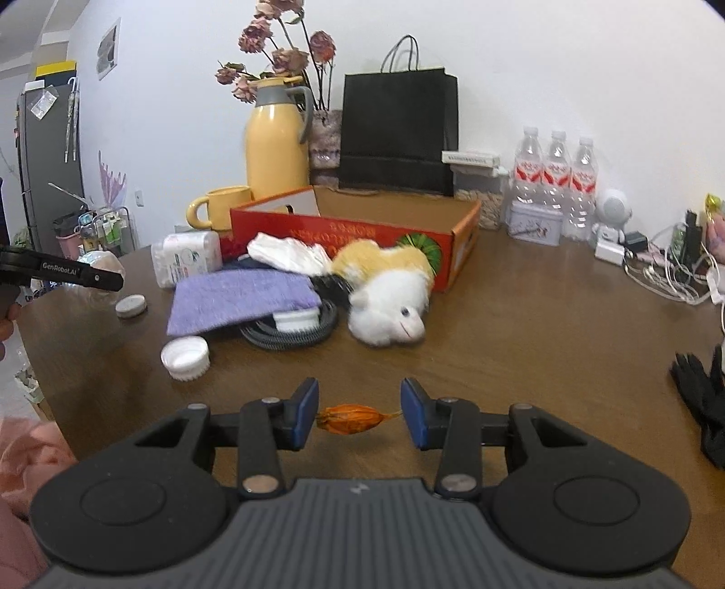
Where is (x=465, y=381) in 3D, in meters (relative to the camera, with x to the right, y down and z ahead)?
(0.079, 0.060, 0.244)

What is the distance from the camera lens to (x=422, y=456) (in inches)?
7.29

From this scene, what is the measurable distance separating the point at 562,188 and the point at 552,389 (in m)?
0.533

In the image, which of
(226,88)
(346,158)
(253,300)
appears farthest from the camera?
(226,88)

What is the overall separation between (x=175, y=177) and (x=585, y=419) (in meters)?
1.571

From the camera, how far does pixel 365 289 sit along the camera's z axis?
0.284 metres

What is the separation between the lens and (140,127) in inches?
49.94

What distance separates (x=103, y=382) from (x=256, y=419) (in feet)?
0.815

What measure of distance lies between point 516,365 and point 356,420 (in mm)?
178

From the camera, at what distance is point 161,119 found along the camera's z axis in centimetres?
116.6

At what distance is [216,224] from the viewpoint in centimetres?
63.2

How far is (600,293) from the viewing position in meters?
0.381

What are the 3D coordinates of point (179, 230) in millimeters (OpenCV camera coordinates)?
(-838, -331, 1370)

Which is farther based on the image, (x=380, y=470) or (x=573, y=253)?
(x=573, y=253)

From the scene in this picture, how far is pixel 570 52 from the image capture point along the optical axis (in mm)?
471

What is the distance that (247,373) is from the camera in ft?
0.828

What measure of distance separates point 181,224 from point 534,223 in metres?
1.390

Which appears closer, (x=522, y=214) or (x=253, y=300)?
(x=253, y=300)

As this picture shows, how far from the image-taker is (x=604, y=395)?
0.214 m

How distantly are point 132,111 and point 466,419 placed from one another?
199.8 centimetres

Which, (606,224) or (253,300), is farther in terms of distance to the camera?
(606,224)

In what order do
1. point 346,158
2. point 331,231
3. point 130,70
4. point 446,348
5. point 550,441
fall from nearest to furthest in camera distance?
point 550,441, point 446,348, point 331,231, point 346,158, point 130,70

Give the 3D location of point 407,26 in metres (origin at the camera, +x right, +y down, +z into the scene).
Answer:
(0.112, -0.673, 0.613)
